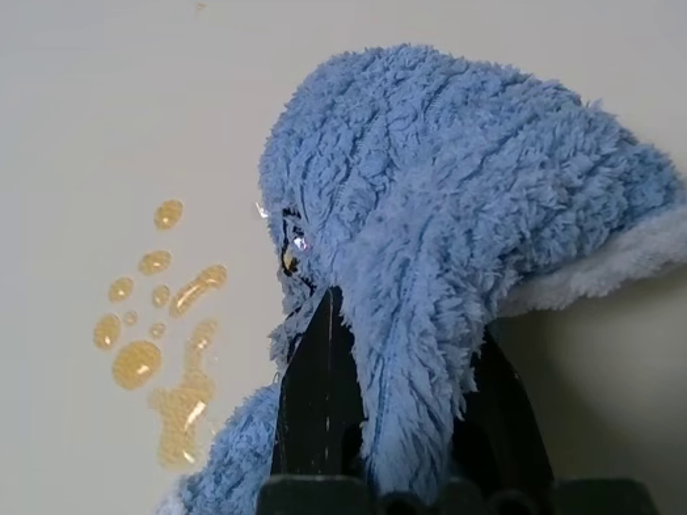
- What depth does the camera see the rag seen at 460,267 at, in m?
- 0.089 m
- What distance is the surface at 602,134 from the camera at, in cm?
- 9.6 cm
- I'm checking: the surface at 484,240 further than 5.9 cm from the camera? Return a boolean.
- true
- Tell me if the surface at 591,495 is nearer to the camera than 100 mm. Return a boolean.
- true
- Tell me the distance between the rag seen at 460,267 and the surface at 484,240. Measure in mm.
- 7 mm
